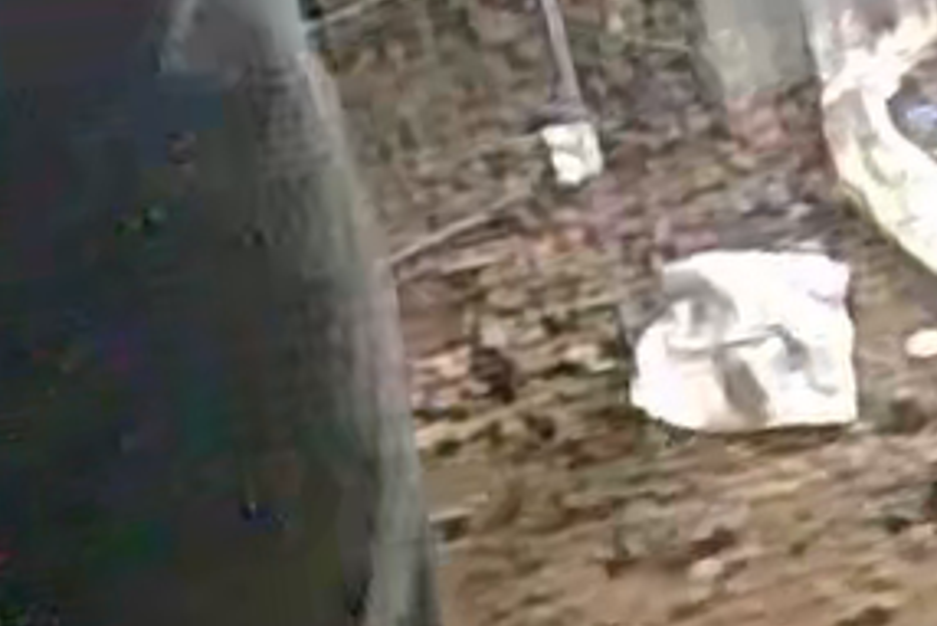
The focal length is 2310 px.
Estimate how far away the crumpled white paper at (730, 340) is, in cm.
171.6
